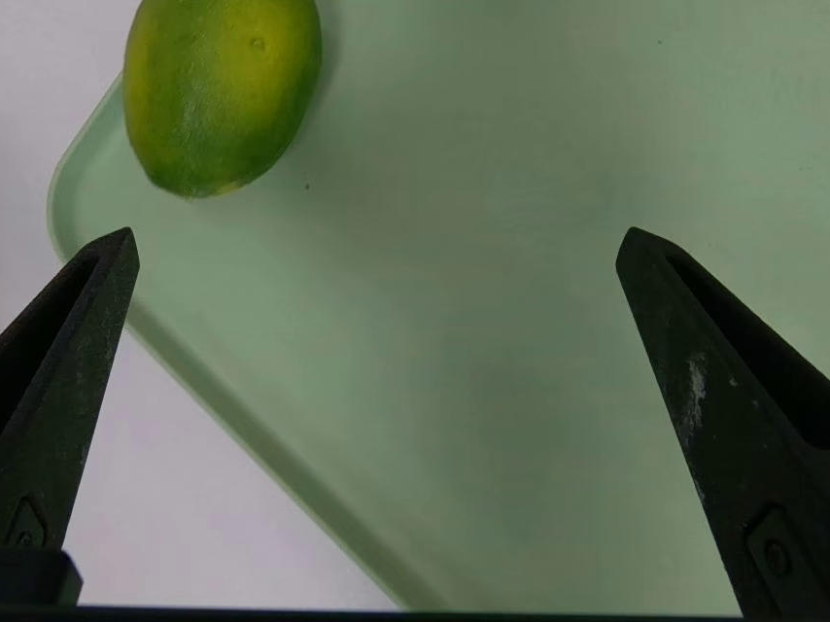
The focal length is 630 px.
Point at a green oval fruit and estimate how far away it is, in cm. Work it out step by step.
Location: (223, 42)
Endpoints: (128, 39), (309, 100)
Size in the image = √((309 − 128)² + (100 − 39)²) = 191 px
Physical size ≈ 6.0 cm
Distance = focal length × physical size / size in the image = 630 × 6.0 / 191 = 19.8 cm
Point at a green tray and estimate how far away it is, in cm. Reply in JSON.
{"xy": [599, 79], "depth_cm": 20.8}
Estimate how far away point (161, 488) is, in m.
0.25
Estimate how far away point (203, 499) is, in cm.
24.7
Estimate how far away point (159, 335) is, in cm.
25.3
